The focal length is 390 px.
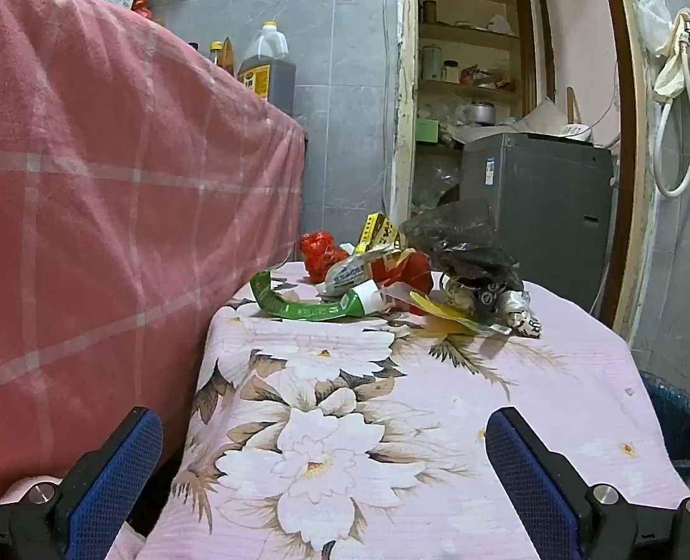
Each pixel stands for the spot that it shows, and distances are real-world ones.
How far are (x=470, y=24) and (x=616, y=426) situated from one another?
2.382m

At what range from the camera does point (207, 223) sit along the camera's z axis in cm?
36.6

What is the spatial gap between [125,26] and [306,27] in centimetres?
75.4

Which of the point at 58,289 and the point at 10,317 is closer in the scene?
the point at 10,317

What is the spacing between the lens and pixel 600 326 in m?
0.390

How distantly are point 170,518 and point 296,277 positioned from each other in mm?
399

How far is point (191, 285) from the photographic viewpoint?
1.114 ft

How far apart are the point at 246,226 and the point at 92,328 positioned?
0.955 ft

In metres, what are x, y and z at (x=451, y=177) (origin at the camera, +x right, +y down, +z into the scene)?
(0.576, -0.555, 1.976)

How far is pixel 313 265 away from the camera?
48.3cm

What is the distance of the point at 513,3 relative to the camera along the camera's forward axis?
5.743 ft

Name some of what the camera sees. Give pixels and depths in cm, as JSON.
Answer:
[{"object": "dark plastic bag", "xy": [462, 242], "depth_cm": 34.7}, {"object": "pink flowered cloth", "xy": [381, 505], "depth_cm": 15.2}, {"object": "red checked cloth", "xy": [3, 191], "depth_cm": 12.3}, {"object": "green wrapper", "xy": [296, 310], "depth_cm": 37.4}, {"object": "crumpled white wrapper", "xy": [518, 313], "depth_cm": 34.5}]

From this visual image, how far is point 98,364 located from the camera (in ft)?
0.684

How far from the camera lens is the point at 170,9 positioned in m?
0.788

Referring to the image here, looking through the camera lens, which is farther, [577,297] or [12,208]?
[577,297]

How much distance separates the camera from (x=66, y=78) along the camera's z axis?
148 millimetres

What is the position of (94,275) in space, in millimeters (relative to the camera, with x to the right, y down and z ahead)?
(-153, -4, 201)

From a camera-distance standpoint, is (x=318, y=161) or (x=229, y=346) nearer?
(x=229, y=346)
